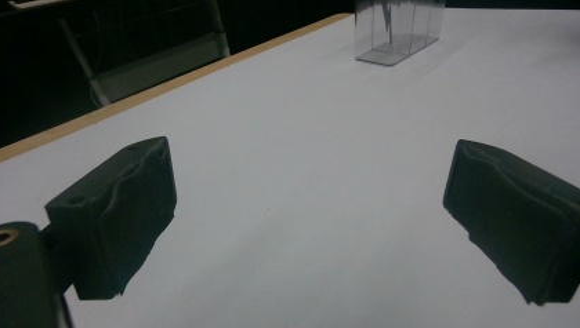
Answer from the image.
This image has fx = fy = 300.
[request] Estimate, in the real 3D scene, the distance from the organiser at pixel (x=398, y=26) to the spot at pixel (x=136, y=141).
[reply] Around 33.2 centimeters.
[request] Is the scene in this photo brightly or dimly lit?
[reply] It is rather dimly lit.
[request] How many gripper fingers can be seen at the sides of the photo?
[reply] Two gripper fingers can be seen.
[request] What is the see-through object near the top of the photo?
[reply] It is a clear plastic container.
